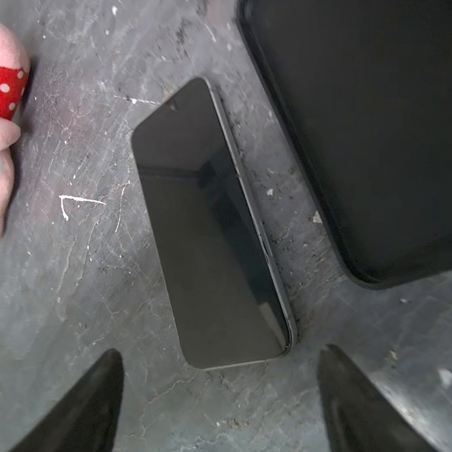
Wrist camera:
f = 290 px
1. Can you estimate how long the phone is?
0.157 metres
2. What's the distance to the phone from the camera position?
0.158 metres
